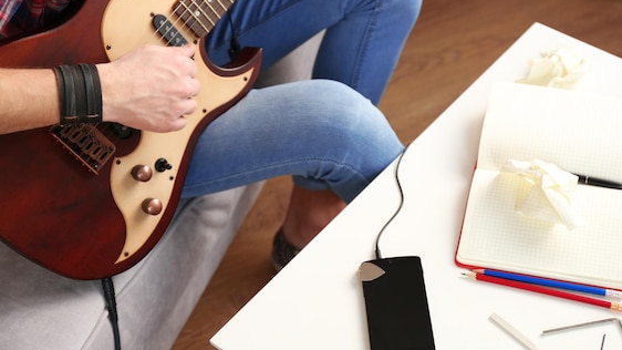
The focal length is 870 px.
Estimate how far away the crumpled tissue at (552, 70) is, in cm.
113.2
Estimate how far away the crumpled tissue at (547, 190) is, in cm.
97.2
